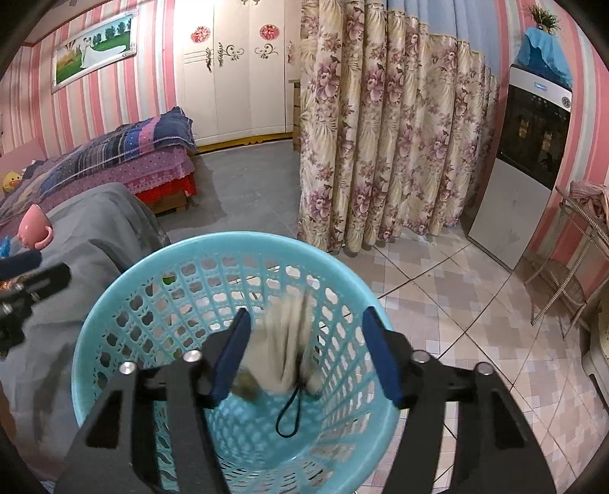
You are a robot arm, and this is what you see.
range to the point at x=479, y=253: 1.003 m
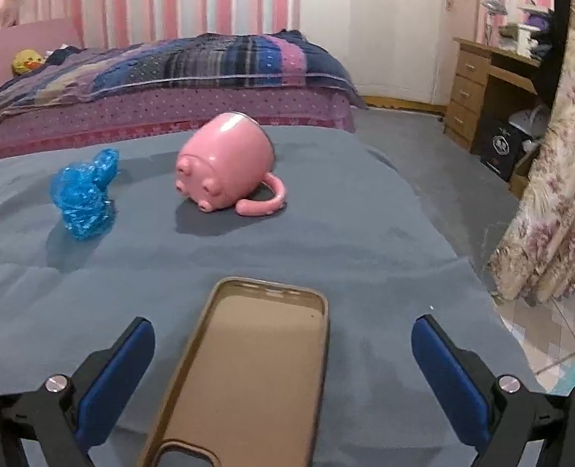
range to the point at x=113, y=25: 2.252 m
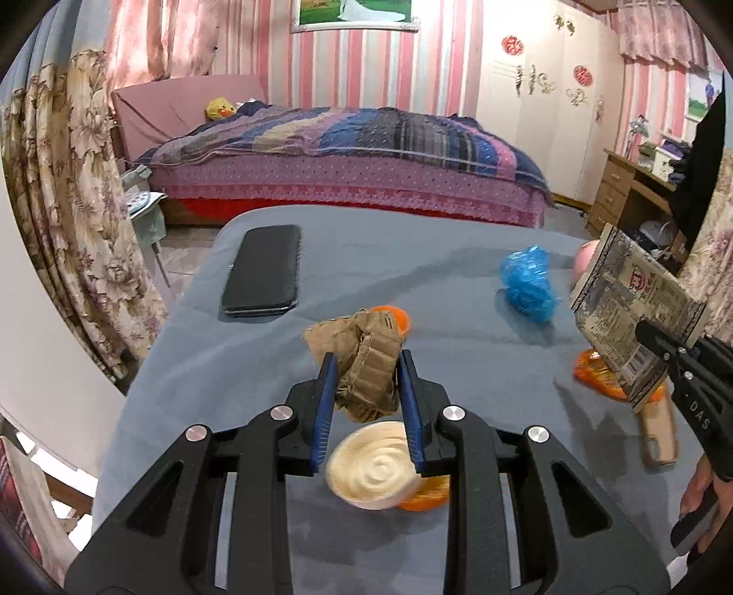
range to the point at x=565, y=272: 0.352 m
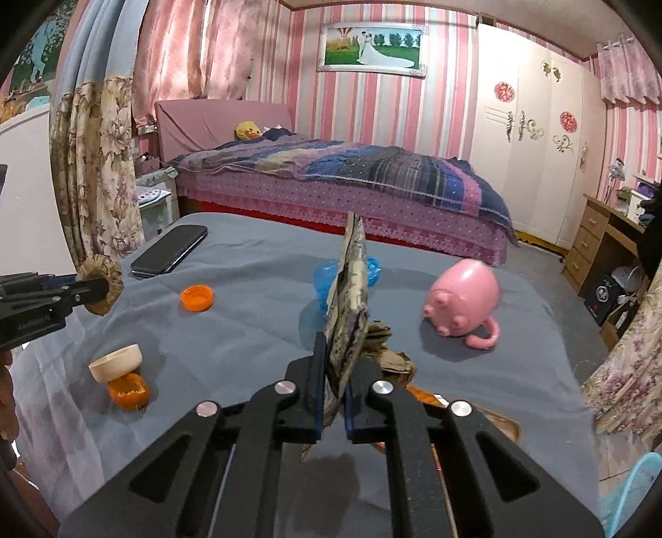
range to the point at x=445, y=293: 0.247 m
